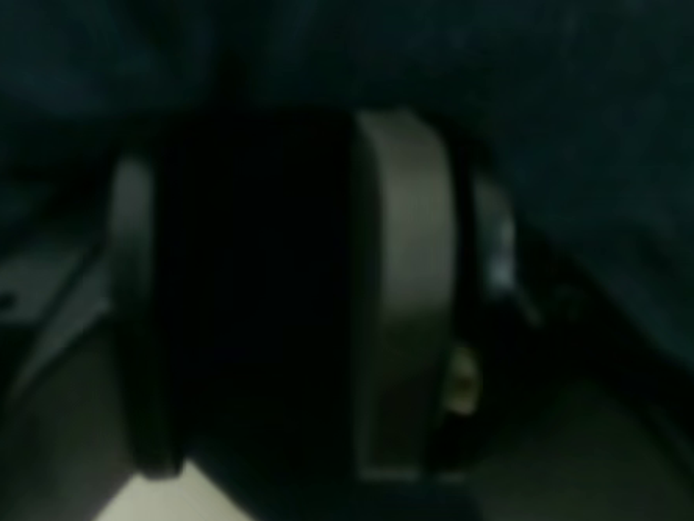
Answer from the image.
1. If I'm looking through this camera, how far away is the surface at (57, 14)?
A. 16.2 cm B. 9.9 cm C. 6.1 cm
B
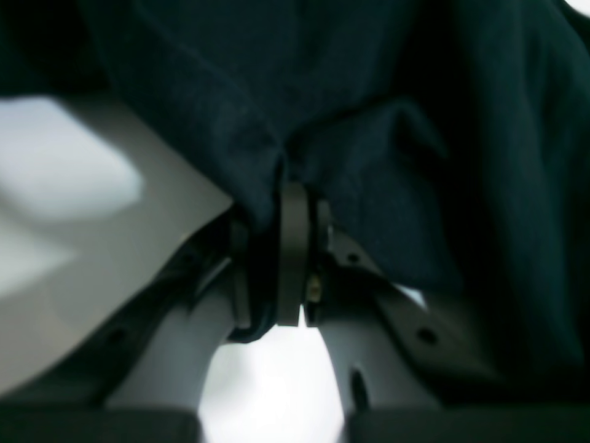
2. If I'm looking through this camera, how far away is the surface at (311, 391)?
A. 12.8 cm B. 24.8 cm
A
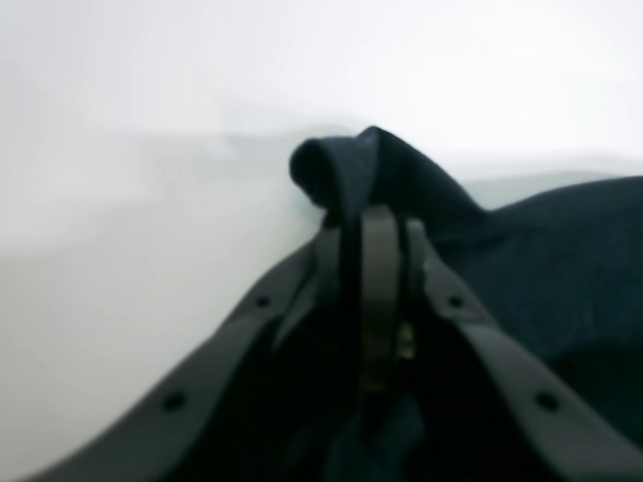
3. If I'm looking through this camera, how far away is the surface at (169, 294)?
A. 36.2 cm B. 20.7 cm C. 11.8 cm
C
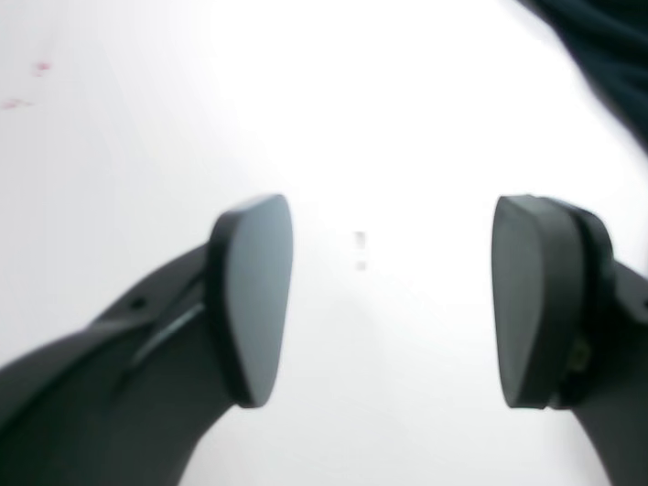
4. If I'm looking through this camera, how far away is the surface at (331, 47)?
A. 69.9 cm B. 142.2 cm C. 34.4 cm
C
